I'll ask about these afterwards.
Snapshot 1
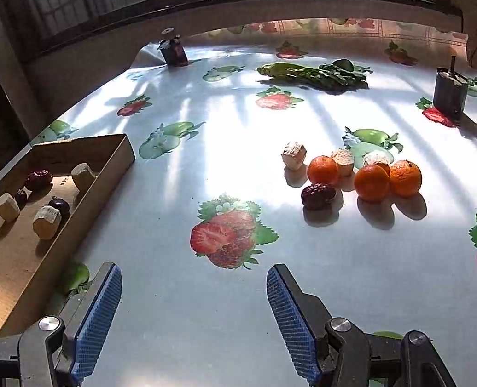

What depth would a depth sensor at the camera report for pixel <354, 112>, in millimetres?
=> 362
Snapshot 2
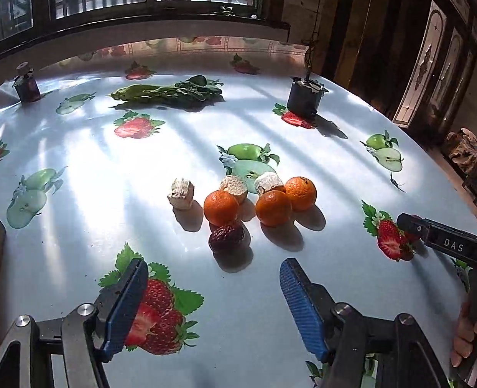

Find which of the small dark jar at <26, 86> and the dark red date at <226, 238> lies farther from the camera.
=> small dark jar
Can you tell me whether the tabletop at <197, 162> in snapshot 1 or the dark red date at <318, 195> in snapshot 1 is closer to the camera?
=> dark red date
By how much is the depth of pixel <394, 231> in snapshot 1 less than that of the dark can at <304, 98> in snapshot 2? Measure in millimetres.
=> 160
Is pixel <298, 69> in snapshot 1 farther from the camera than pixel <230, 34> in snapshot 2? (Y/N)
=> N.
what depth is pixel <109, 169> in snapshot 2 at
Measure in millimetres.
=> 237
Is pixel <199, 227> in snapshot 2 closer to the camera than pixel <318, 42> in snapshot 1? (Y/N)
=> Y.
